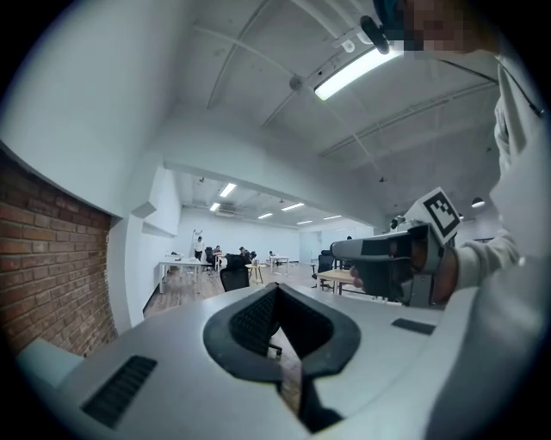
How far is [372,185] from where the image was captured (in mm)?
3894

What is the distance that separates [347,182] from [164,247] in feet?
19.477

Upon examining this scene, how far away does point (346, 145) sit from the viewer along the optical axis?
2.428 metres

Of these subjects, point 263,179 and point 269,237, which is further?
point 269,237

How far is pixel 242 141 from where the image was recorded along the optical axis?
173.9 cm

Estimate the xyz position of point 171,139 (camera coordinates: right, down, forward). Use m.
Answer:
(-1.240, -0.966, 1.162)

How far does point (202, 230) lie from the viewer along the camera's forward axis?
5762 mm

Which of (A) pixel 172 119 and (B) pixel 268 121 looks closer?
(A) pixel 172 119

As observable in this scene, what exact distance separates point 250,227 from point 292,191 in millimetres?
4571

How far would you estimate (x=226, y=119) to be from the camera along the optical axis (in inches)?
63.15

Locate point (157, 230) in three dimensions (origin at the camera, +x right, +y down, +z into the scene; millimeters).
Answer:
(-2659, 249, 2324)

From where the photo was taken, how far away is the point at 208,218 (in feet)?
19.531

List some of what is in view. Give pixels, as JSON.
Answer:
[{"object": "ceiling strip light", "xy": [353, 73]}]

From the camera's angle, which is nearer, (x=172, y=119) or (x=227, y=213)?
(x=172, y=119)

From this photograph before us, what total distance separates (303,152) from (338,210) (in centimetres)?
167.3

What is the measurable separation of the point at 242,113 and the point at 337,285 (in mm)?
4129

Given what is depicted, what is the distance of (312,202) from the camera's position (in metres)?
2.568

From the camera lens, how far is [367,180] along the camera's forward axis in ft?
12.034
